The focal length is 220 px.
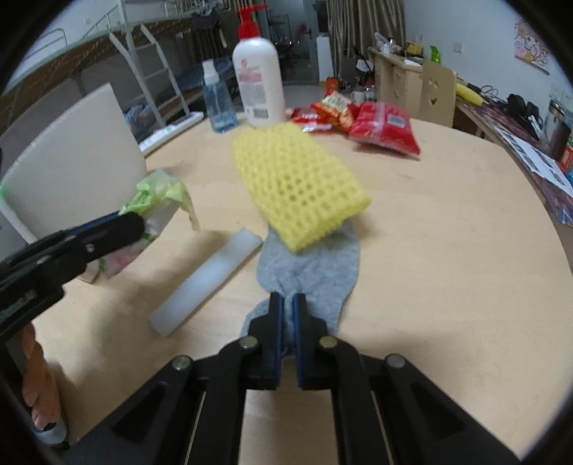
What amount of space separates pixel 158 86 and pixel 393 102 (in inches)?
117.58

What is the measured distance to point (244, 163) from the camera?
150 mm

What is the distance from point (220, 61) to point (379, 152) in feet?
11.338

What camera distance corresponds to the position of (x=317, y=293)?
0.434ft

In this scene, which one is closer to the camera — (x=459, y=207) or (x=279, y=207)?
(x=279, y=207)

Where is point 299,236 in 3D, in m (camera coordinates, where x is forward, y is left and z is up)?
(0.131, -0.007, 0.004)

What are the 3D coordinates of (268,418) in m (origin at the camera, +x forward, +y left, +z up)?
(0.098, 0.011, -0.103)

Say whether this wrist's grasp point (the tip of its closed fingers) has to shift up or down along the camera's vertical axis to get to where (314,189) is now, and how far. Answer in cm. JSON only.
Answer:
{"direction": "up", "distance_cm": 7.0}

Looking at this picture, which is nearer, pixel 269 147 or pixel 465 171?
pixel 269 147

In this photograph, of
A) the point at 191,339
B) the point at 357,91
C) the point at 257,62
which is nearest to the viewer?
the point at 191,339

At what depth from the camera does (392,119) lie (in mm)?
212

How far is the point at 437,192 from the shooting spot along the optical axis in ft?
0.613

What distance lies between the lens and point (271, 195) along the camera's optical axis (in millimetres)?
141

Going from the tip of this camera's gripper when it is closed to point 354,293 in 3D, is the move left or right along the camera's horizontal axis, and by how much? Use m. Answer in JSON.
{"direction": "right", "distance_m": 0.044}

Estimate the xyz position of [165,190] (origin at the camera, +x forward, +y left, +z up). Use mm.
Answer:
(108, 69, 30)

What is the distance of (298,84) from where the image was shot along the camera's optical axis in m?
2.856

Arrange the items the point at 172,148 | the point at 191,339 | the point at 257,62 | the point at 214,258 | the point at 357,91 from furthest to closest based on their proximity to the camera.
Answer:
the point at 357,91, the point at 172,148, the point at 257,62, the point at 214,258, the point at 191,339

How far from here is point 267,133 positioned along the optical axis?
15.8 cm

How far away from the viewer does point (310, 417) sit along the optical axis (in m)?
0.097

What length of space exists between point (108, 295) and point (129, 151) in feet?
0.570

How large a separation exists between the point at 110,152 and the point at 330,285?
26.7 centimetres

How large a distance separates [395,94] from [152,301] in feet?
5.995

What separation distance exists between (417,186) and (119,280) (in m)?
0.318

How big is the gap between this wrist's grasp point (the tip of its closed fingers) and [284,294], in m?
0.006

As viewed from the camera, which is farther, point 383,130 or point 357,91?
point 357,91

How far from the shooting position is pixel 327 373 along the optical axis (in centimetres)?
6.7

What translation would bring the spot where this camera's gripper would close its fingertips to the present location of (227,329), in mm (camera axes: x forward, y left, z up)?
(6, 41, -21)
